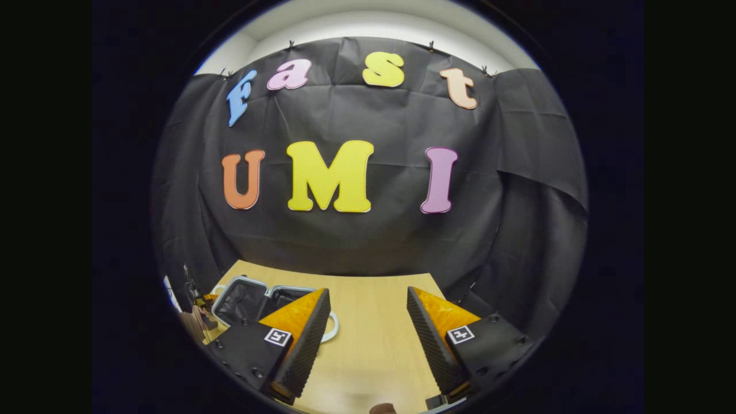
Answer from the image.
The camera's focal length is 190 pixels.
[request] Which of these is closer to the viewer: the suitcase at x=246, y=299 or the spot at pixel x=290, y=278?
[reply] The suitcase at x=246, y=299.
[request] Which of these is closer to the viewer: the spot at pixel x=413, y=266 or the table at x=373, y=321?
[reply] The table at x=373, y=321.
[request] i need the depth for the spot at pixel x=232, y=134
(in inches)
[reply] About 25.4 inches.
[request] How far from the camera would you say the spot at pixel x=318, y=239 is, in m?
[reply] About 0.761 metres.
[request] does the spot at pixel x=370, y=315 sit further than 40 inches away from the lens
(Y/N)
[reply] N.
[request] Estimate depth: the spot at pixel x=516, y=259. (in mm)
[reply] About 728 millimetres.
